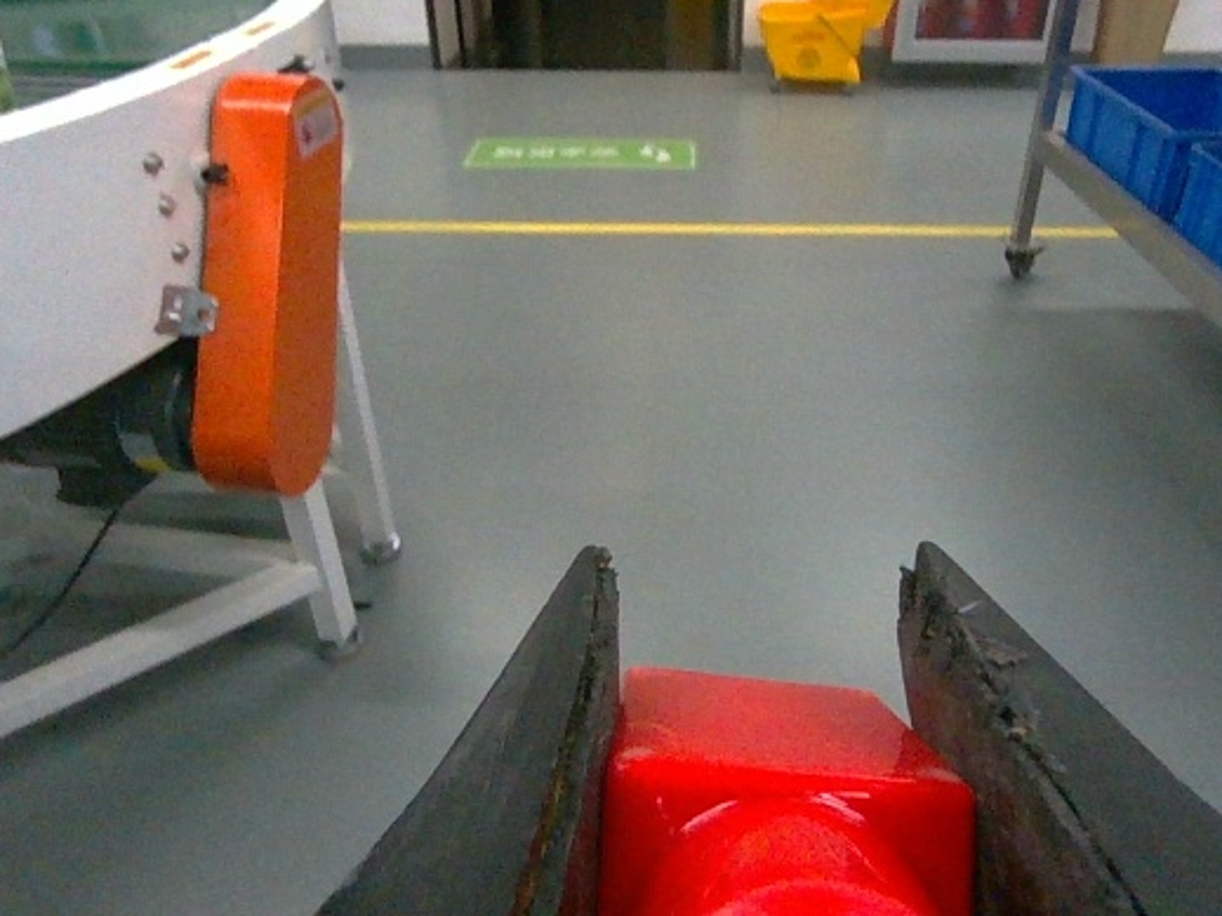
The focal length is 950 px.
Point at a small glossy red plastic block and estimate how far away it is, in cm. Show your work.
Location: (747, 785)
Opposite edges: (606, 792), (971, 792)
Apparent size = 971 - 606 = 365 px
True size: about 3.0 cm
Depth = focal length * true size / apparent size = 950 * 3.0 / 365 = 7.8 cm
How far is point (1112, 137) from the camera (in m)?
1.934
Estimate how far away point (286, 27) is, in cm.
111.2
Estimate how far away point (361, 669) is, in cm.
135.6
